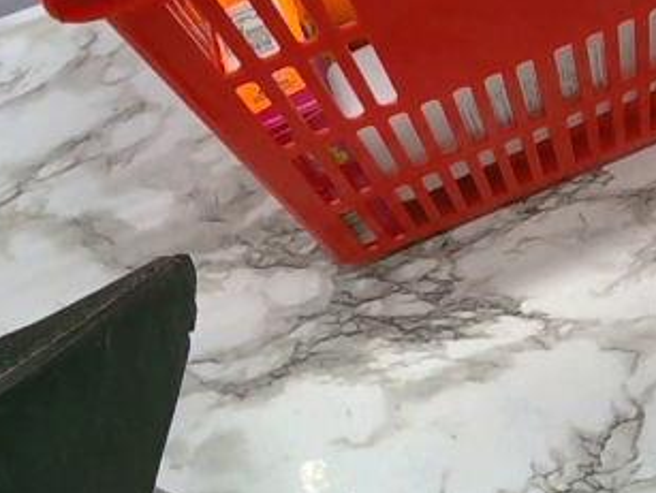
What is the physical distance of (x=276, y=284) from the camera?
1.540 ft

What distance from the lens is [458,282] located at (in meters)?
0.429

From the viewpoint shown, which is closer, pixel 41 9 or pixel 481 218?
pixel 481 218

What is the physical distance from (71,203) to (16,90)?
14.2 centimetres

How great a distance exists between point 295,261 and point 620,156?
18.7 cm

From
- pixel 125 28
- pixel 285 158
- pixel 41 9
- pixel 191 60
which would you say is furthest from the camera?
pixel 41 9

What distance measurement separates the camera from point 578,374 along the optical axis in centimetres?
38.0

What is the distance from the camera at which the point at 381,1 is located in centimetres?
30.0

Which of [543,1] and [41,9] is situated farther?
[41,9]

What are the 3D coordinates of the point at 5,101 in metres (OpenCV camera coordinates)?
(-0.233, -0.108, 0.647)

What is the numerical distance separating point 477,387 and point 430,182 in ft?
0.331

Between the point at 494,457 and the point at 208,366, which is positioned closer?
the point at 494,457

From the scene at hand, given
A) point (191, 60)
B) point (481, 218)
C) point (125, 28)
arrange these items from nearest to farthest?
point (125, 28), point (191, 60), point (481, 218)

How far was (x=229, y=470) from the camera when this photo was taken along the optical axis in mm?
419

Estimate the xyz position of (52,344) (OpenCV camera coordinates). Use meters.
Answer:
(-0.033, 0.012, 0.110)

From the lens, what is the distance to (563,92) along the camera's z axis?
0.376 m

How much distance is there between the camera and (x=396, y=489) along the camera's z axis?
38.3 centimetres

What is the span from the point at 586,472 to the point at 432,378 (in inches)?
3.37

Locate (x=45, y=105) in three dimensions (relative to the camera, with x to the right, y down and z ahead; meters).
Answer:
(-0.199, -0.102, 0.630)

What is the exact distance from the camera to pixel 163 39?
290 mm

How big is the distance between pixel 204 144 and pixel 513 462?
0.955 ft

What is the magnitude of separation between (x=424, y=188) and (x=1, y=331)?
27.0 centimetres

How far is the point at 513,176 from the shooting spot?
41.1 cm
